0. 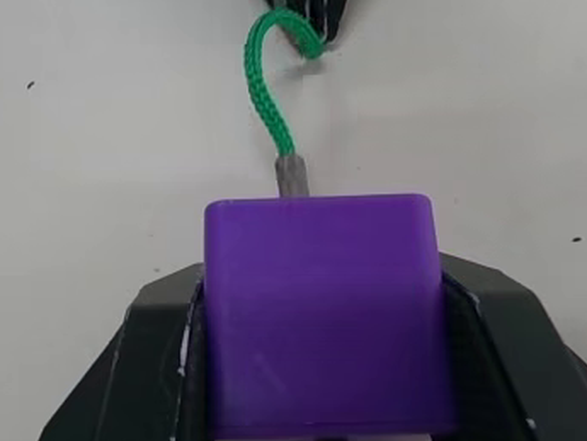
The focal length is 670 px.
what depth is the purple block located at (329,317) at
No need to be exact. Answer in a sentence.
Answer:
The purple block located at (329,317) appears at a camera distance of 8 cm.
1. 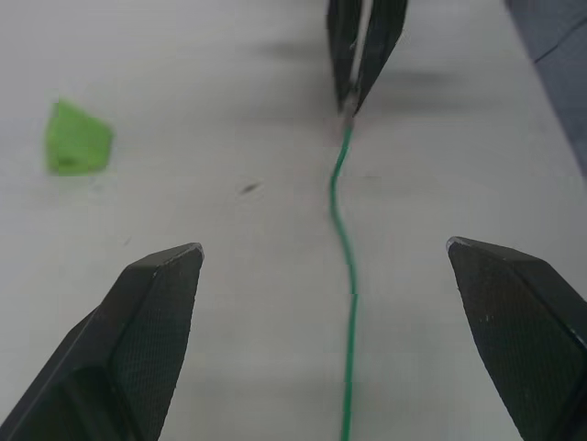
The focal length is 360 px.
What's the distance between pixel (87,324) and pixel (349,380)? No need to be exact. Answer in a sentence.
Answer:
The vector from pixel (87,324) to pixel (349,380) has a length of 10 cm.
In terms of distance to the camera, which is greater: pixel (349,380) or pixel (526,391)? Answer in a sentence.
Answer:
Of the two, pixel (349,380) and pixel (526,391), the farther is pixel (349,380).
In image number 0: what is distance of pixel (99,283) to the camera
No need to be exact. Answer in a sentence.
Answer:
Seen from the camera, pixel (99,283) lies at a depth of 11 cm.
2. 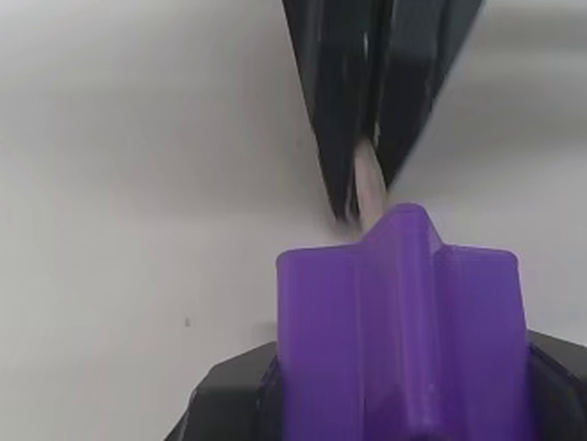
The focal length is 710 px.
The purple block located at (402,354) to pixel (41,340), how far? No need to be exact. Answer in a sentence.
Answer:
Measured in 3D, the distance from the purple block located at (402,354) to pixel (41,340) is 6 cm.
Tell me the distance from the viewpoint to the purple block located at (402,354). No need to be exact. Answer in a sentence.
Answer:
The purple block located at (402,354) is at a depth of 8 cm.
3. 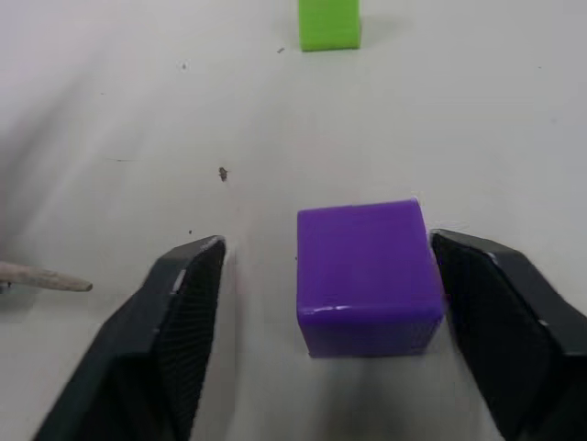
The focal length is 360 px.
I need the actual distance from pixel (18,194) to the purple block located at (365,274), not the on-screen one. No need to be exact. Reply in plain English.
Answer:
Straight-line distance, pixel (18,194) to the purple block located at (365,274): 15 cm.
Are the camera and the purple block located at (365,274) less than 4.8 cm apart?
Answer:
no
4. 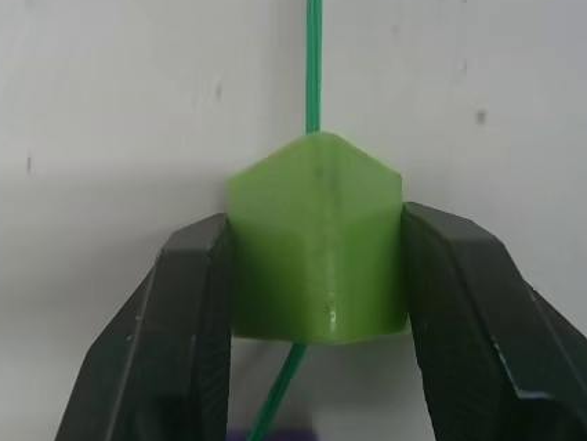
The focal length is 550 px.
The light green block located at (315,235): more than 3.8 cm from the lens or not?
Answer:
yes
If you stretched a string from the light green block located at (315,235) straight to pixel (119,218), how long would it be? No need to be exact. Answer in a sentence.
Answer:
The segment joining the light green block located at (315,235) and pixel (119,218) has a length of 4 cm.
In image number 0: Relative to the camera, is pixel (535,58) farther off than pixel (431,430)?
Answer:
yes
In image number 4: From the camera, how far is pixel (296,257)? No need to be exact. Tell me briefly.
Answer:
The photo places pixel (296,257) at a depth of 9 cm.
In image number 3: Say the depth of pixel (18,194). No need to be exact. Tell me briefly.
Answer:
The camera's distance to pixel (18,194) comes out to 15 cm.
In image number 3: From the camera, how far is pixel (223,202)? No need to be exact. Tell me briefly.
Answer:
From the lens, pixel (223,202) is about 13 cm away.
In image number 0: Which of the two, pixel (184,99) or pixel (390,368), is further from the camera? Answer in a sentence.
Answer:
Seen from the camera, of pixel (184,99) and pixel (390,368) the further one is pixel (184,99).
